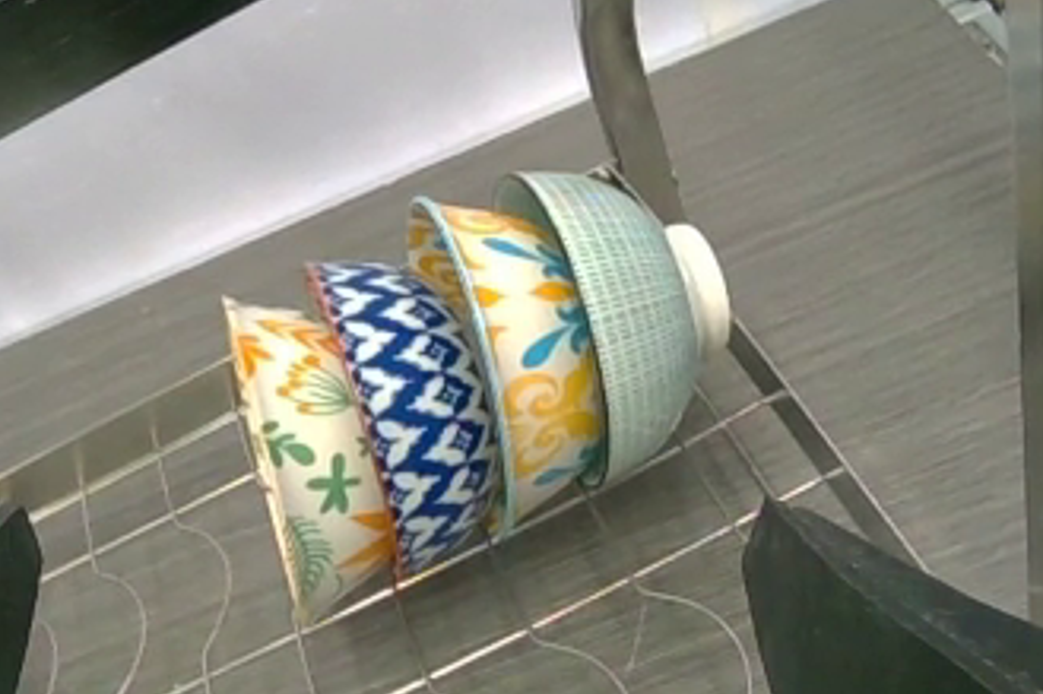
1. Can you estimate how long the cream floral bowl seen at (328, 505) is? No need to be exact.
Roughly 10cm at its longest.
